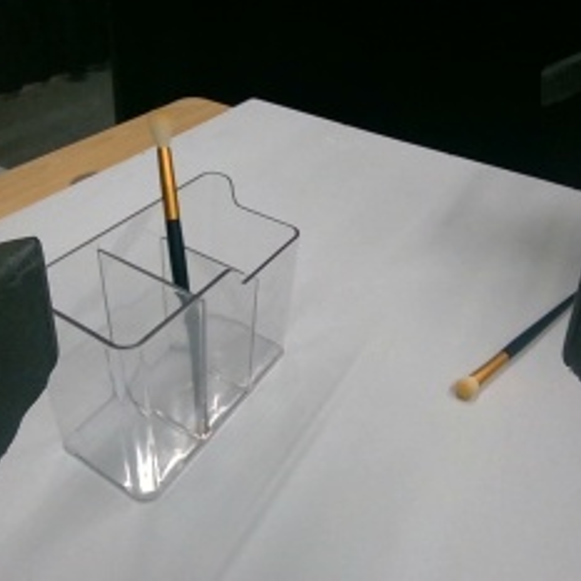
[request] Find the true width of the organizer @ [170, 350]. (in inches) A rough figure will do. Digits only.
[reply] 6
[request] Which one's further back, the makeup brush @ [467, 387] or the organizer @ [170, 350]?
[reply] makeup brush
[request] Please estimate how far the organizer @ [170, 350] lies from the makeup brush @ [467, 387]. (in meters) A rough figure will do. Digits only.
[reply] 0.19
